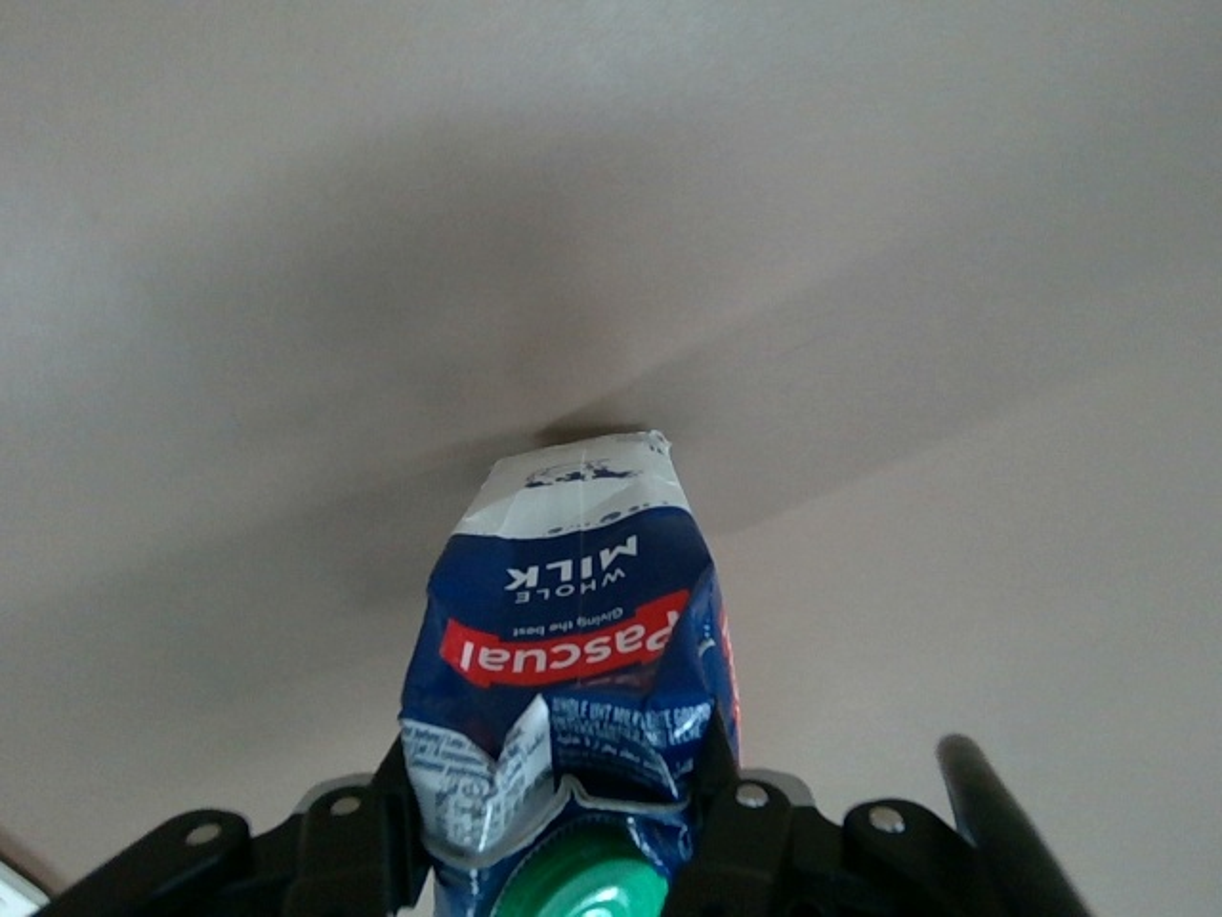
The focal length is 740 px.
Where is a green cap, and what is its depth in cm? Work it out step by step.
Position in the image: (587, 870)
Edges: (516, 870), (653, 870)
Size in pixels = 653 − 516 = 137 px
Physical size ≈ 2.2 cm
Depth = focal length × physical size ÷ size in pixels = 740 × 2.2 ÷ 137 = 11.9 cm
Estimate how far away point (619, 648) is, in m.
0.134
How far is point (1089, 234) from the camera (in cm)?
29.7
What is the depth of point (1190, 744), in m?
0.439
